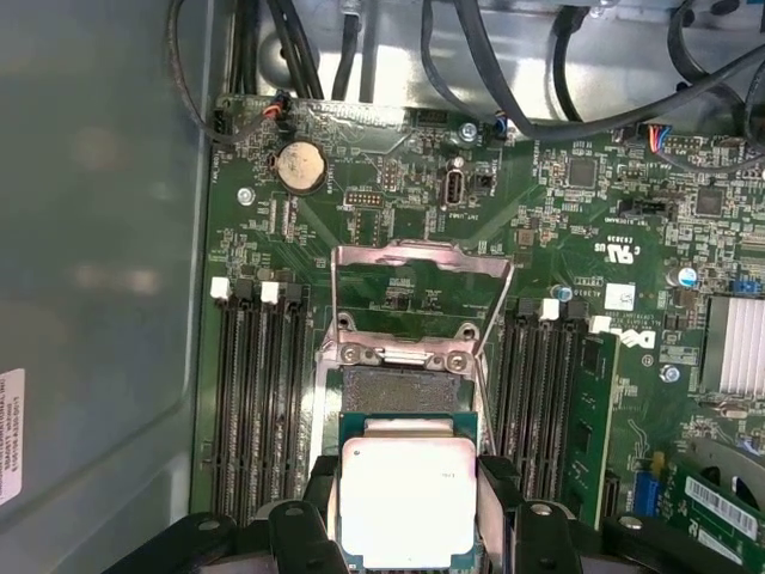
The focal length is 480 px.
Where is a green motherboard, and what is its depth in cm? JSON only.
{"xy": [617, 236], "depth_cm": 21.0}
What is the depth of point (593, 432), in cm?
19.0
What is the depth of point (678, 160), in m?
0.208
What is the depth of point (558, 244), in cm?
21.0
